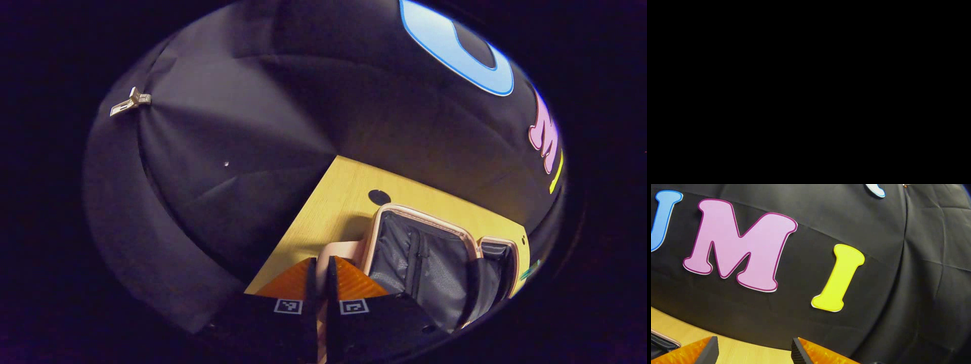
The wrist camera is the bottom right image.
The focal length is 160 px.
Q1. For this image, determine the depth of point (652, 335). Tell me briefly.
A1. Somewhere near 27.2 cm.

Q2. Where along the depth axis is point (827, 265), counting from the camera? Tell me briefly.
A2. The camera is 60.8 cm from point (827, 265).

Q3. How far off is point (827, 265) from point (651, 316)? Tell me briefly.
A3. Close to 85.5 cm.

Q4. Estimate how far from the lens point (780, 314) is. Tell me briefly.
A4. About 59.9 cm.

